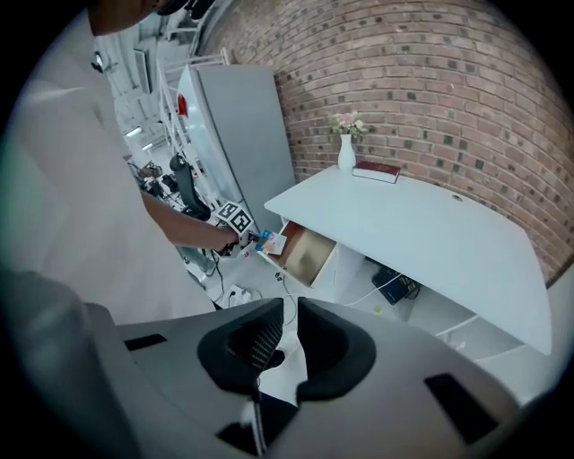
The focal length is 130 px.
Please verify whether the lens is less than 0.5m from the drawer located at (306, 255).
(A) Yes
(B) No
(B)
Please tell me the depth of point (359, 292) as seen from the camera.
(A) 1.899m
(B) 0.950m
(B)
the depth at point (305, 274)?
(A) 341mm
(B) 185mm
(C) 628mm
(C)
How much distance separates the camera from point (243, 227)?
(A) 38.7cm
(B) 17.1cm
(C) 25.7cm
(A)
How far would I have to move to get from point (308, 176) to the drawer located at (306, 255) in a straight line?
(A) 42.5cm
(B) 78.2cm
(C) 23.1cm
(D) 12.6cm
(B)
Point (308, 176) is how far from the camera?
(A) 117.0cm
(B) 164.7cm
(A)
